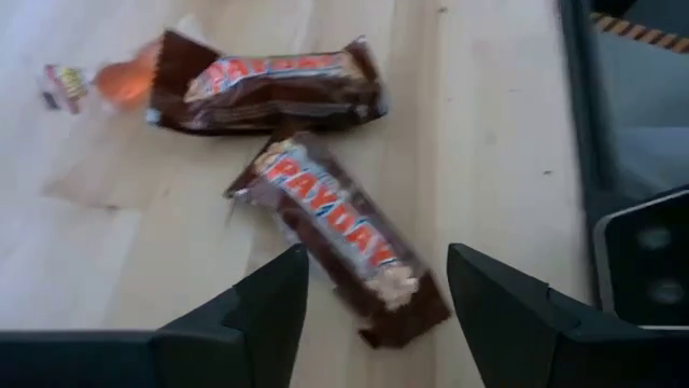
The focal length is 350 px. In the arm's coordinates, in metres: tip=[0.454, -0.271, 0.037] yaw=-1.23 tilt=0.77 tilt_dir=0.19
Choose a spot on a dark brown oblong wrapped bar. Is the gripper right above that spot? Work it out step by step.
Dark brown oblong wrapped bar: pixel (339, 233)
Going straight down, the gripper lands at: (371, 266)
Gap right in the image: about -0.012 m
Gap up in the image: about 0.011 m
Image right, in the arm's axes = (cos(yaw), sin(yaw)) = (cos(-1.23), sin(-1.23)) = (0.334, -0.942)
Image up, in the arm's axes = (-sin(yaw), cos(yaw)) = (0.942, 0.334)
Move = gap right * image right + gap up * image up = -0.012 * (0.334, -0.942) + 0.011 * (0.942, 0.334) = (0.006, 0.015) m
Target = tip + move = (0.454, -0.271) + (0.006, 0.015) = (0.460, -0.256) m
Length of the move = sqrt(0.006^2 + 0.015^2) = 0.016 m
Lined up (within 0.02 m)? 0.016 < 0.02, so yes
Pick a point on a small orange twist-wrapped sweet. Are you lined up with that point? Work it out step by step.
Small orange twist-wrapped sweet: pixel (118, 80)
Going straight down, the gripper lands at: (371, 266)
Gap right in the image: about -0.107 m
Gap up in the image: about 0.080 m
Image right, in the arm's axes = (cos(yaw), sin(yaw)) = (cos(-1.23), sin(-1.23)) = (0.334, -0.942)
Image up, in the arm's axes = (-sin(yaw), cos(yaw)) = (0.942, 0.334)
Move = gap right * image right + gap up * image up = -0.107 * (0.334, -0.942) + 0.080 * (0.942, 0.334) = (0.040, 0.128) m
Target = tip + move = (0.454, -0.271) + (0.040, 0.128) = (0.494, -0.143) m
Length of the move = sqrt(0.040^2 + 0.128^2) = 0.134 m
Lined up (within 0.02 m)? 0.134 >= 0.02, so no
